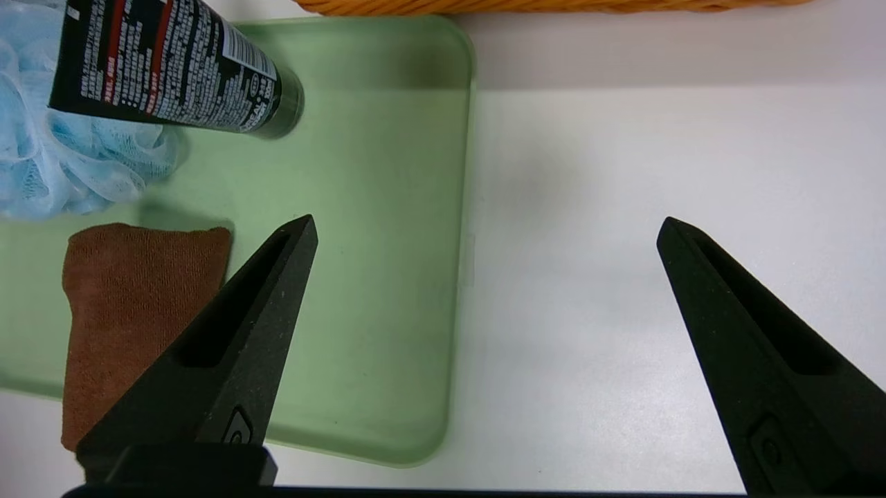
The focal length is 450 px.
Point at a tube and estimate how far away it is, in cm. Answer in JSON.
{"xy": [161, 66], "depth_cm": 20.2}
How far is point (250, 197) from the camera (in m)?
0.301
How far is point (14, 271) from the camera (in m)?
0.346
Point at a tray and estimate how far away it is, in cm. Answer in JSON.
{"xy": [364, 170], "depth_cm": 28.4}
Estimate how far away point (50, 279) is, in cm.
33.8
